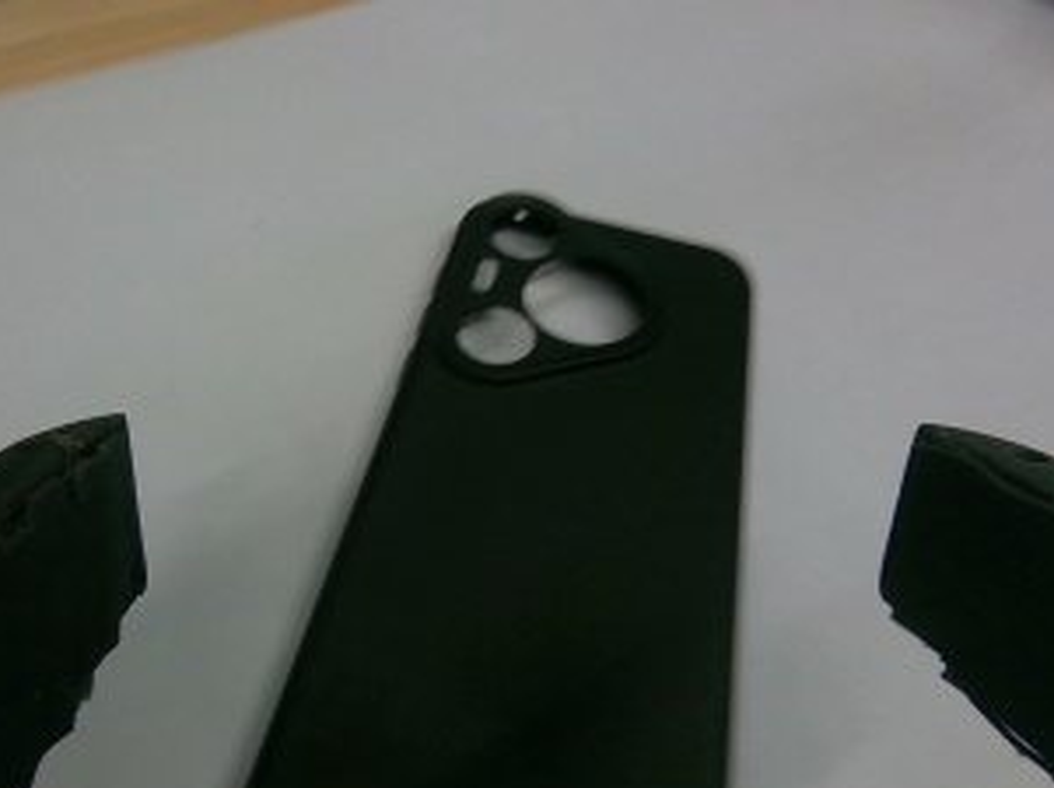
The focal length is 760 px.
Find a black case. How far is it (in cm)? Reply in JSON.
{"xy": [541, 541], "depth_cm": 14.8}
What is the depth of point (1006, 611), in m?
0.075
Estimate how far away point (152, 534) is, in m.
0.154
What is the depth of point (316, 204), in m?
0.211
